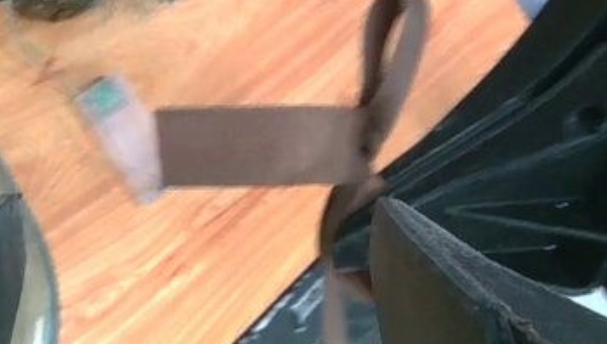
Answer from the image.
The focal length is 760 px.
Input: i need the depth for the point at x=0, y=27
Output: About 41.1 cm from the camera.
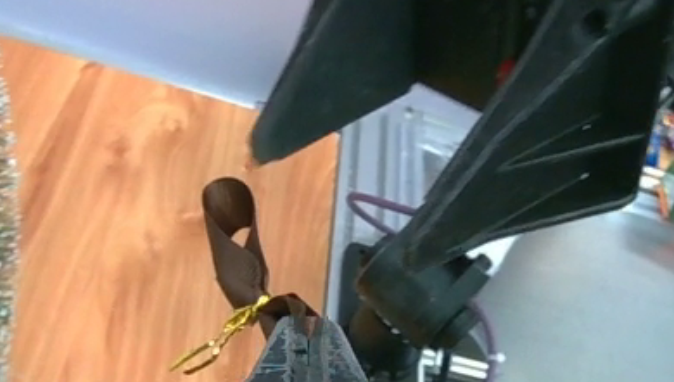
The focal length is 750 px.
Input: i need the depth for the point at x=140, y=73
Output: About 78.7 cm from the camera.
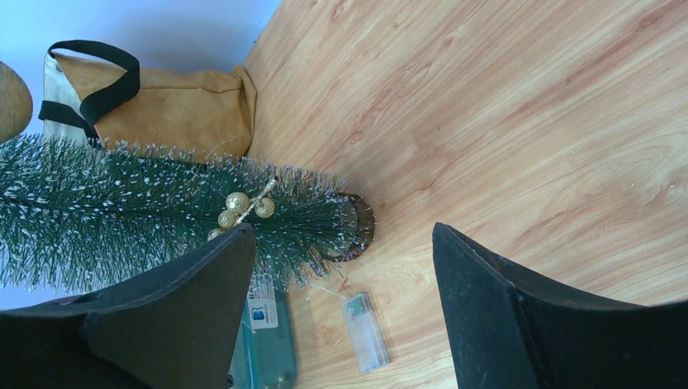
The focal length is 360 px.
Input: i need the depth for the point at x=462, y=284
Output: About 10.9 cm from the camera.
